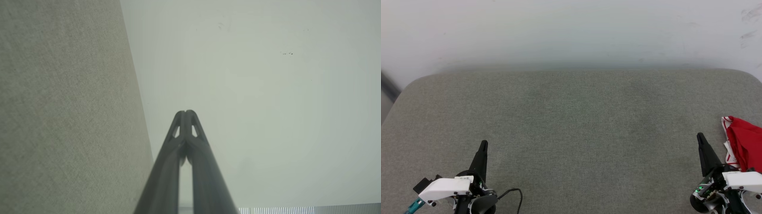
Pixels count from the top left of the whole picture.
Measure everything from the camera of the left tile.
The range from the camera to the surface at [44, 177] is 15.7 cm.
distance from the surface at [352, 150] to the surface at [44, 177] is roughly 124.0 cm
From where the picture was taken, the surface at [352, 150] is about 84.7 cm away.
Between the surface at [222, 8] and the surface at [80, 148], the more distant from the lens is the surface at [222, 8].
